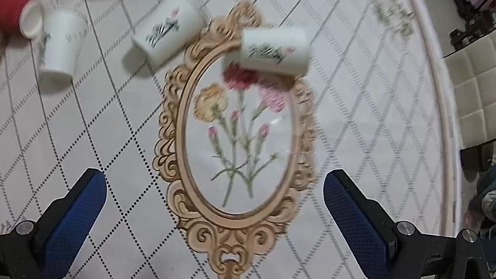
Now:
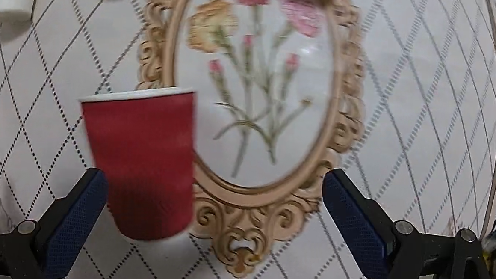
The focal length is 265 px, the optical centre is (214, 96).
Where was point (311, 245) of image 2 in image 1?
[282, 259]
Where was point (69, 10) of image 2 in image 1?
[105, 79]
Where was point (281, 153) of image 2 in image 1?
[256, 191]
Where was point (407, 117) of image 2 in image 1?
[351, 165]
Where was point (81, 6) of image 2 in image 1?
[115, 78]
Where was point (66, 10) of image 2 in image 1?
[103, 79]
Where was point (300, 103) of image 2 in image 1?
[270, 157]
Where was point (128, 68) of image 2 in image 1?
[151, 128]
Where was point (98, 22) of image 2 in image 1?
[129, 93]
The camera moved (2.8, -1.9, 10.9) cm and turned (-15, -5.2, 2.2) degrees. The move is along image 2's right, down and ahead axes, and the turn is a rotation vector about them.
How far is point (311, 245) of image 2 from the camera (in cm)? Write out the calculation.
In image 1: (282, 259)
Lens distortion: too large to triangulate
Estimated depth ≈ 21.8 cm
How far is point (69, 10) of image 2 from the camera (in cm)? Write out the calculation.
In image 1: (105, 79)
Lens distortion: too large to triangulate
Estimated depth ≈ 23.8 cm
